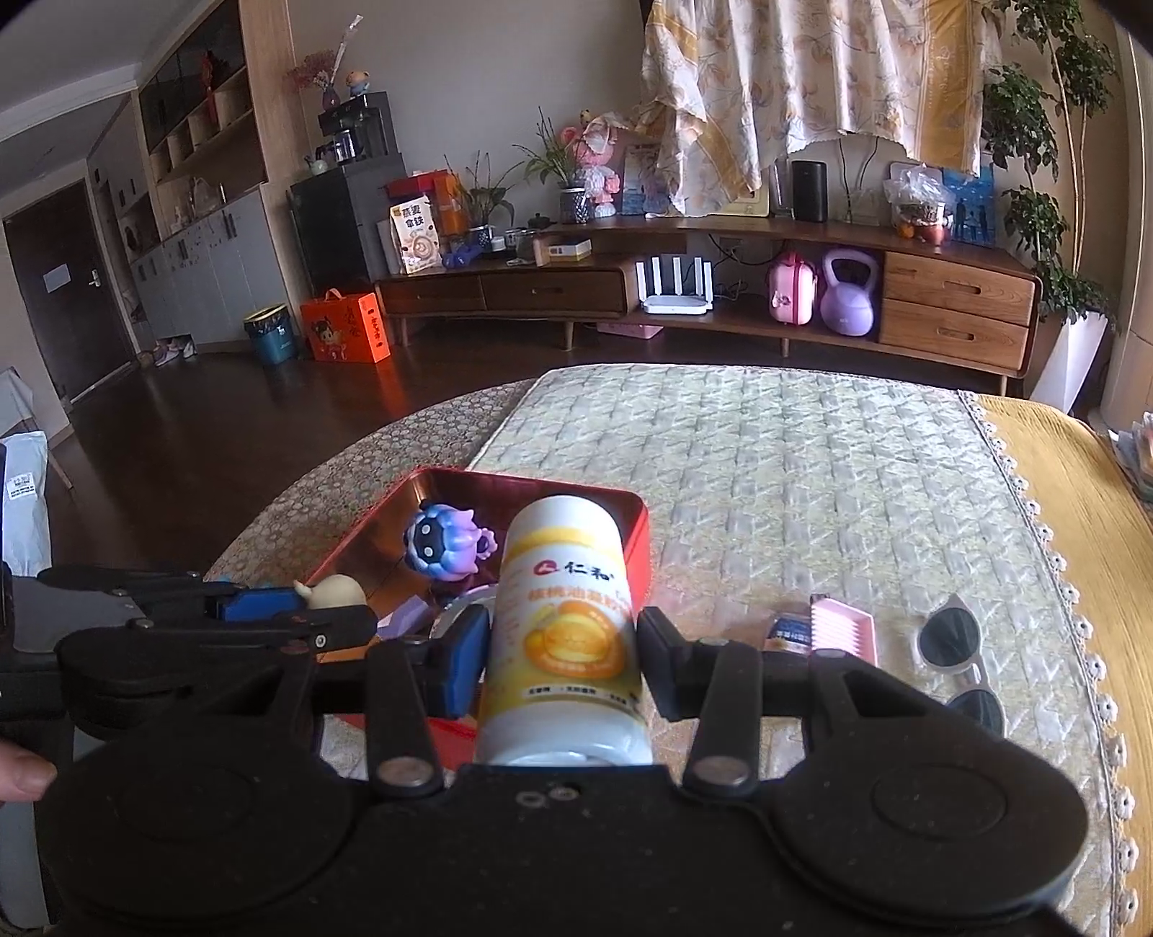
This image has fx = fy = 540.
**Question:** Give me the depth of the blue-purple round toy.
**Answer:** approx. 34 centimeters

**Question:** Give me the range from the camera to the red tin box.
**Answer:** approx. 31 centimeters

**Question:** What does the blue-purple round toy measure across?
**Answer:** approx. 6 centimeters

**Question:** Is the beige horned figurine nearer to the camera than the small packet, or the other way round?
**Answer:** the beige horned figurine

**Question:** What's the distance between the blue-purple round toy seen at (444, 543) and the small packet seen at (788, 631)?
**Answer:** approx. 22 centimeters

